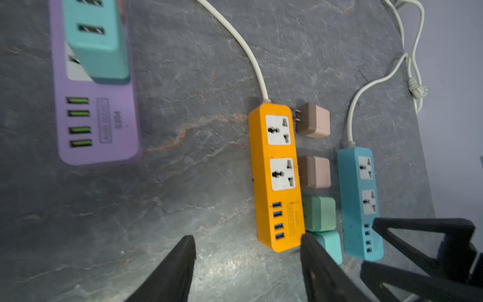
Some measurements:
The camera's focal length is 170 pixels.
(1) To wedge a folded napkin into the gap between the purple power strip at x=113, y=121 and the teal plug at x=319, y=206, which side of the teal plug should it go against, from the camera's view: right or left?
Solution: left
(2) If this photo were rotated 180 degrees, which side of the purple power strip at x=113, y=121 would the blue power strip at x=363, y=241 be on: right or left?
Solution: left
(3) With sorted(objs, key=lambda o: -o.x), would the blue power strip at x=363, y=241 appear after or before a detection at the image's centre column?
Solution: before
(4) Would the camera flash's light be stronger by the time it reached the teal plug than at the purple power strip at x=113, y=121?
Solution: no
